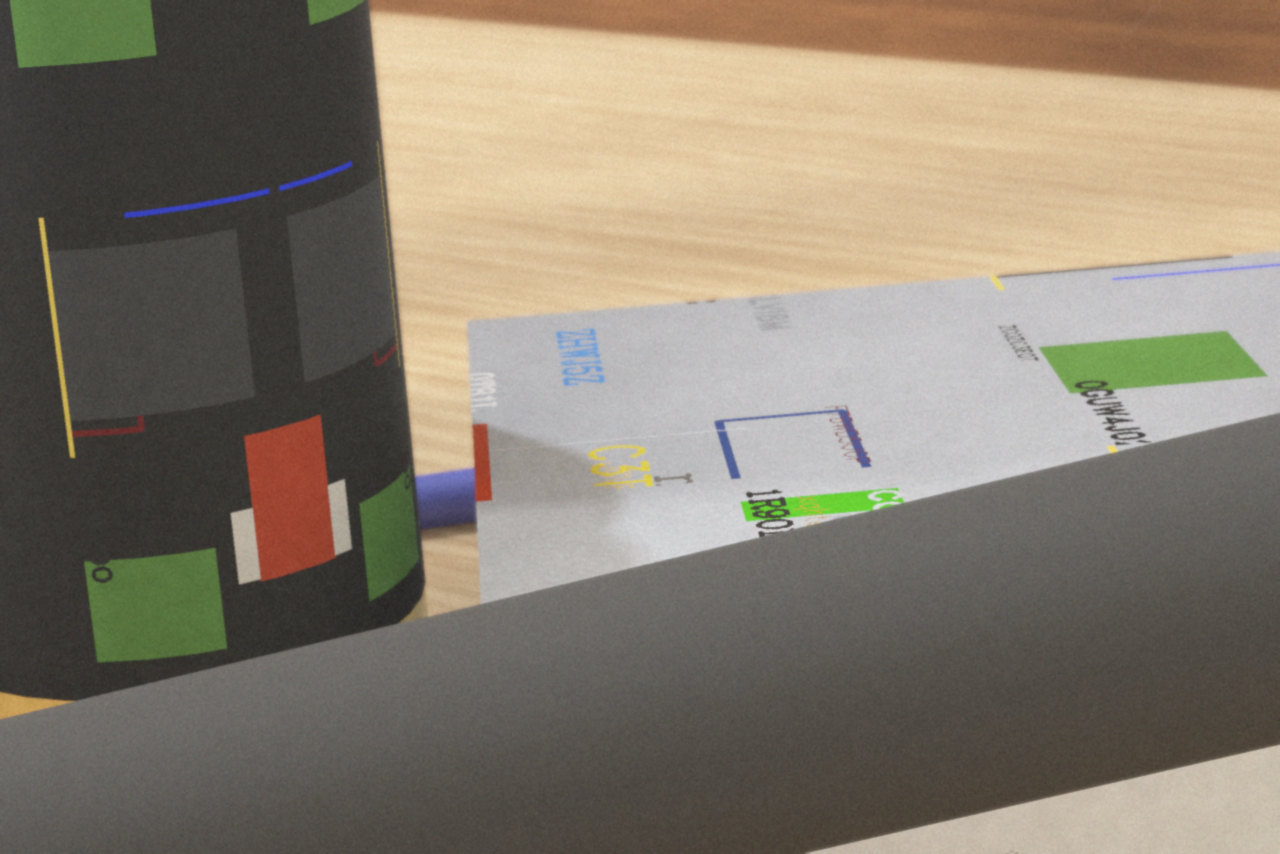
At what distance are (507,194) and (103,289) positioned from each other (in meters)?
0.288

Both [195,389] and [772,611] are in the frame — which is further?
[195,389]

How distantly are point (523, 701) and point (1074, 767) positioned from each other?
0.120 feet

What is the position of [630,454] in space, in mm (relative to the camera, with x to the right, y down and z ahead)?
(-1, 3, 329)

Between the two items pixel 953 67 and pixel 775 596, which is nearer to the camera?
pixel 775 596

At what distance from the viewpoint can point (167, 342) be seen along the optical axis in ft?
1.019

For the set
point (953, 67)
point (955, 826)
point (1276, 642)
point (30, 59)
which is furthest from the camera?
point (953, 67)

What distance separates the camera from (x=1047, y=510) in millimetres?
205

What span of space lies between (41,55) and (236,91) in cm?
1.9

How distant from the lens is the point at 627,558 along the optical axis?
298 millimetres

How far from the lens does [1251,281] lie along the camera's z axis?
1.233 feet

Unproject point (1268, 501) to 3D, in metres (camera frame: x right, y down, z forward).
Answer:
(0.041, 0.005, 0.201)

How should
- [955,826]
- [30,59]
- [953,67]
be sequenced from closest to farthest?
1. [955,826]
2. [30,59]
3. [953,67]

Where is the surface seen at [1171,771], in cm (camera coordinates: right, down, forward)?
(4.7, 3.0, 27.5)

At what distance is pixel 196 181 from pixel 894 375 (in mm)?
86

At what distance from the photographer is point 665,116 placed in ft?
2.137

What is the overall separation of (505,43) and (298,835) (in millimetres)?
552

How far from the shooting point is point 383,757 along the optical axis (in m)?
0.205

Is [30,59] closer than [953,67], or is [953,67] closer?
[30,59]

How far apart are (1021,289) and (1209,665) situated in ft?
0.600

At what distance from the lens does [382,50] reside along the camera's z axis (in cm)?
74.7

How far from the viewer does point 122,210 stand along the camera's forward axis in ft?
1.004

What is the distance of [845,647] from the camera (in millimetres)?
202
